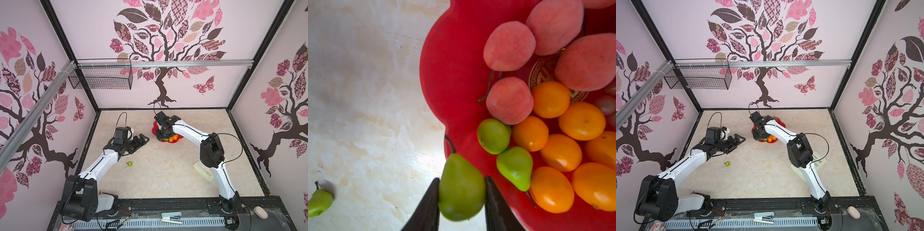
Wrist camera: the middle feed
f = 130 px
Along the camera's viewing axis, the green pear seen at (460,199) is 7.7 centimeters out.
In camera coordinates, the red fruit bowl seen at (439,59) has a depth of 11.0 centimeters.
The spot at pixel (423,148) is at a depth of 17.7 centimeters.
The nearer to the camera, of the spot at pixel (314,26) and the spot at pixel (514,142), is the spot at pixel (514,142).
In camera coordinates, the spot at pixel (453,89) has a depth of 12.0 centimeters.
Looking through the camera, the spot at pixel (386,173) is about 19.5 centimeters away.
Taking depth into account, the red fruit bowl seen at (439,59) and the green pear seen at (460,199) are 9.8 centimeters apart.
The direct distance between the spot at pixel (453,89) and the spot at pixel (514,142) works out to 8.1 centimeters.
